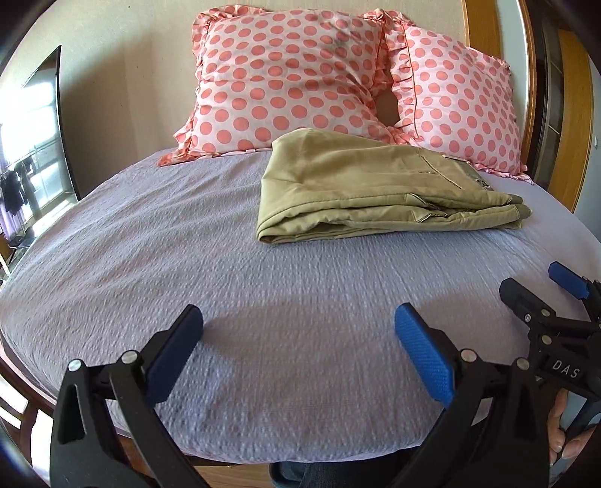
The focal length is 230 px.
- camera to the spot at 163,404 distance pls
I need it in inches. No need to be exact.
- 3 in.
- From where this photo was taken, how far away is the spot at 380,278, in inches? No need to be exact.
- 5 in.
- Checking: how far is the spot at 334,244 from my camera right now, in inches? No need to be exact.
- 6 in.
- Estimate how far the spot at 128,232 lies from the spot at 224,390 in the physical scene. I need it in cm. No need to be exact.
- 17 cm.
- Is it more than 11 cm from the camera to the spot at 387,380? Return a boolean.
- False
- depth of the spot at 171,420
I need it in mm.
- 64 mm.
